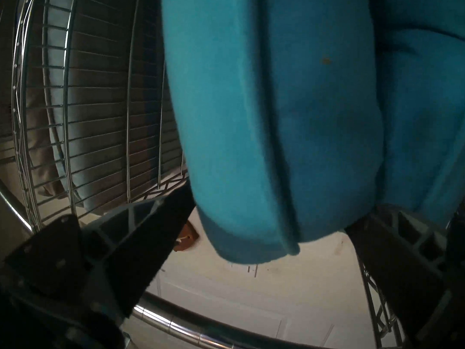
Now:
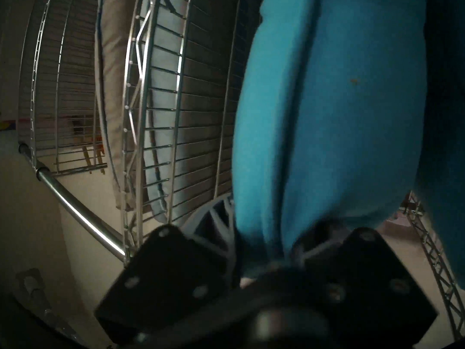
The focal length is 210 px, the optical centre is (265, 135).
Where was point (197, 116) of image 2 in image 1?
[92, 92]
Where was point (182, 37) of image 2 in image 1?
[72, 11]
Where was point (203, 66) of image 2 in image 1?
[98, 39]
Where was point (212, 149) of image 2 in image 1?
[116, 128]
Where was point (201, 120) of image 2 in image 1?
[98, 97]
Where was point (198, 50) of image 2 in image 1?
[90, 23]
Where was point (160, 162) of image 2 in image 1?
[53, 142]
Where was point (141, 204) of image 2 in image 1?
[31, 182]
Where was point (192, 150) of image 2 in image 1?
[90, 129]
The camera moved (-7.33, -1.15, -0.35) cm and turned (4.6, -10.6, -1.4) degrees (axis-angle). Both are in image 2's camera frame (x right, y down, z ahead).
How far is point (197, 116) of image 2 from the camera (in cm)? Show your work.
Same point in image 1: (92, 92)
Lens distortion: too large to triangulate
Depth by eye ≈ 26.3 cm
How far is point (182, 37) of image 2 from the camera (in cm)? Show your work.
Same point in image 1: (72, 11)
Lens distortion: too large to triangulate
Depth by eye ≈ 21.3 cm
